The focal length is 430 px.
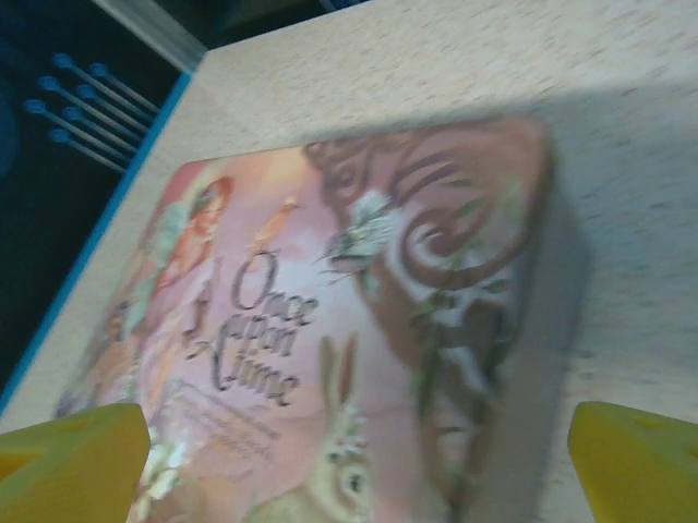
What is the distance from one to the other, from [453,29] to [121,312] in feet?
0.962

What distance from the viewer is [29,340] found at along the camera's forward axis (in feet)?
2.037

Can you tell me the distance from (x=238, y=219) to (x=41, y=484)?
0.510ft

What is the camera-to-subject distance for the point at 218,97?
1.728 feet

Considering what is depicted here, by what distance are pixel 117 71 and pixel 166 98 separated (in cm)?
7.6

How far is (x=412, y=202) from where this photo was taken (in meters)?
0.145

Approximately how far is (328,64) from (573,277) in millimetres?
306

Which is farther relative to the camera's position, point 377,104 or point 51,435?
point 377,104

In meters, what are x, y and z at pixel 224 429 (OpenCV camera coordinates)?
(-0.047, 0.061, 0.158)

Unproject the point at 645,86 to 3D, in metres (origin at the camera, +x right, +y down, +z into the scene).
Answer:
(0.141, -0.086, 0.202)

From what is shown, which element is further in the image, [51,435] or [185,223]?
[185,223]

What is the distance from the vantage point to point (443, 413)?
0.110 m

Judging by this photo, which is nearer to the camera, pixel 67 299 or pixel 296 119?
pixel 296 119

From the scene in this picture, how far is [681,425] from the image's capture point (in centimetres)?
7.7

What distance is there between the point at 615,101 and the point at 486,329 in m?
0.166

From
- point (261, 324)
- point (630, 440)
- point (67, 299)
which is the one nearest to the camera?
point (630, 440)

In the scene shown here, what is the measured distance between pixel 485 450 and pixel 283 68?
1.442 feet

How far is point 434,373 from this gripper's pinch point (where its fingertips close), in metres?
0.032

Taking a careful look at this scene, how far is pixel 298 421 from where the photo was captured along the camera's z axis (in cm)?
13.8

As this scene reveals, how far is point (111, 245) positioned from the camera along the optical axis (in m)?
0.550

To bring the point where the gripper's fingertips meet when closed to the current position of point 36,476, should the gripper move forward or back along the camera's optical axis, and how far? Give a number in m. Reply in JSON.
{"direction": "back", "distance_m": 0.029}

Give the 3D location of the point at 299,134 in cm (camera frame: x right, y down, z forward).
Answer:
(-4.5, -11.5, 37.5)

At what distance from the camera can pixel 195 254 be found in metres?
0.222

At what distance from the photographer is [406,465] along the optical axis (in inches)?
4.35

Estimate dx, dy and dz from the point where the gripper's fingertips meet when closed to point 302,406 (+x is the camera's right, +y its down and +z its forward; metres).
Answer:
(-0.017, 0.012, 0.046)

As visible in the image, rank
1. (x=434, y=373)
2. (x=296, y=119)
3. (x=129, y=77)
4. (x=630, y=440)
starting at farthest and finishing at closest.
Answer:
1. (x=129, y=77)
2. (x=296, y=119)
3. (x=434, y=373)
4. (x=630, y=440)

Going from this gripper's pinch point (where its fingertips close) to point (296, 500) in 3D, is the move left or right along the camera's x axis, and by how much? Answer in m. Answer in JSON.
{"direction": "left", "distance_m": 0.018}
